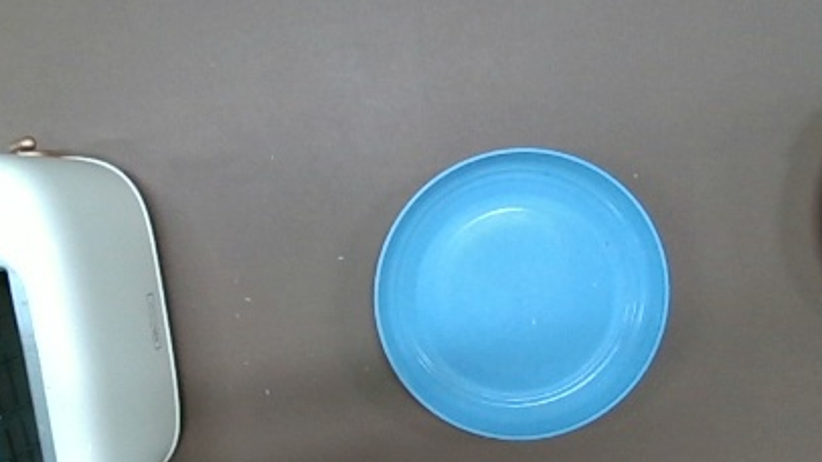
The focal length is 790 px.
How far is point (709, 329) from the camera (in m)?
0.552
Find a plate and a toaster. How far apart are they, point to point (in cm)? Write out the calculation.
Plate: pixel (523, 274), depth ≈ 54.6 cm
Toaster: pixel (29, 246), depth ≈ 39.9 cm
Offset in the image plane ≈ 28.3 cm
Depth offset = 54.6 - 39.9 = 14.7 cm
Total distance = √(offset in the image plane² + depth offset²) = √(28.3² + 14.7²) = 31.9 cm
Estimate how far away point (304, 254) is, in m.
0.555
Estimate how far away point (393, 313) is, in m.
0.542
